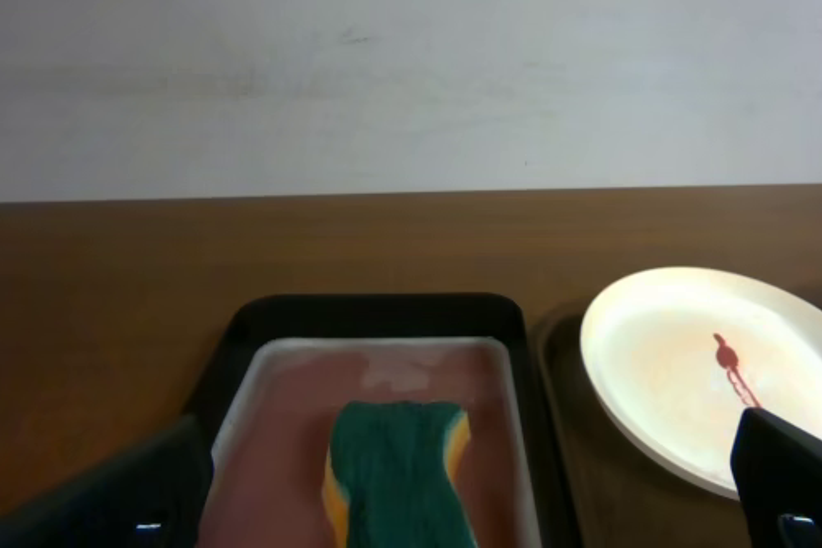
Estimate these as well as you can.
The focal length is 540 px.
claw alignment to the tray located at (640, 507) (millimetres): 85 right, 165 down
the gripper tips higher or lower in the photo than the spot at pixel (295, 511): higher
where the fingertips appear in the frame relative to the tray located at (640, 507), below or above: above
